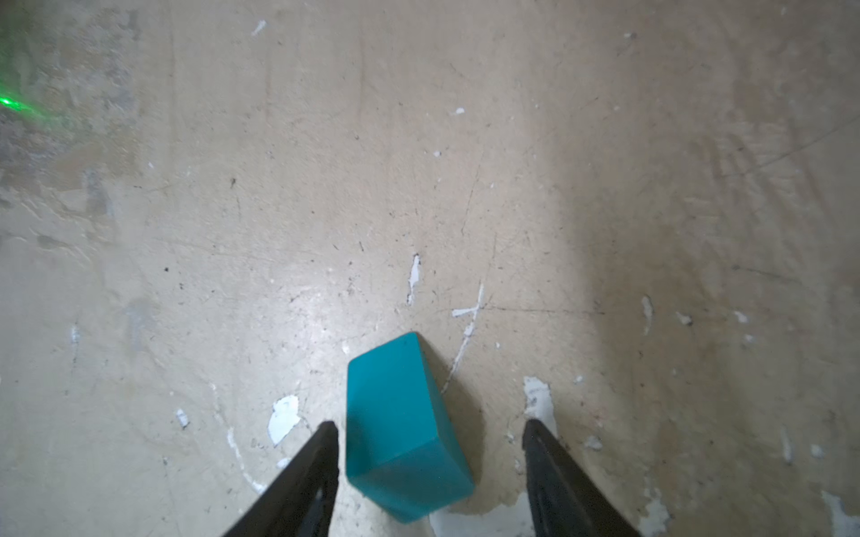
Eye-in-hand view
Query: How far is the teal roof-shaped wood block located at x=400, y=428 from the fingertips, broken down into sideways, up-down and forward-back?
Result: Left 0.008 meters, then up 0.007 meters, then back 0.001 meters.
